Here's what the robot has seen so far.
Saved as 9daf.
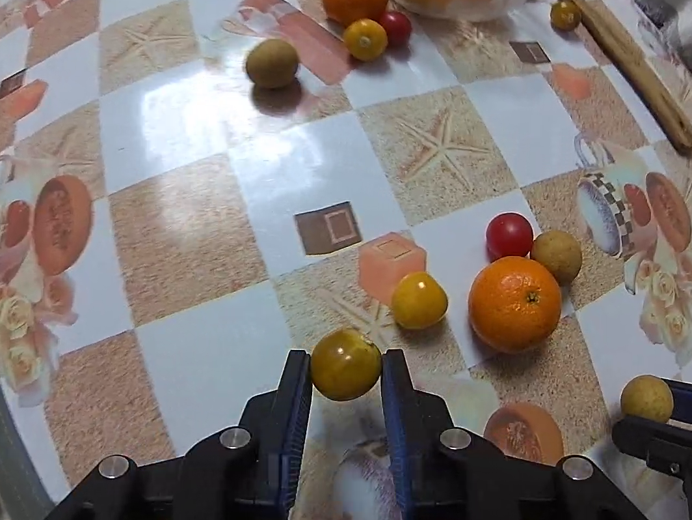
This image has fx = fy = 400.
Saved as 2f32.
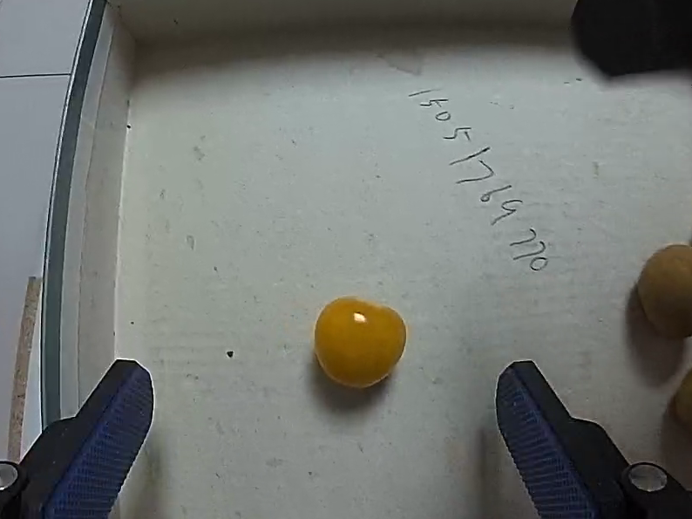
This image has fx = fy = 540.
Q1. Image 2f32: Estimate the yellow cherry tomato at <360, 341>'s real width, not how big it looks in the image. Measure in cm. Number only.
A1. 2.2

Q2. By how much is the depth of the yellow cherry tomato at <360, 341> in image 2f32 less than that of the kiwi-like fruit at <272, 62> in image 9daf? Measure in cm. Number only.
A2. 4.8

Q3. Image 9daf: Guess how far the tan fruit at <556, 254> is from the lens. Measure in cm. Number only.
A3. 15.3

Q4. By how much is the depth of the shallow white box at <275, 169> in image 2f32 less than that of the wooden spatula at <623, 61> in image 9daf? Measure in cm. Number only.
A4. 5.9

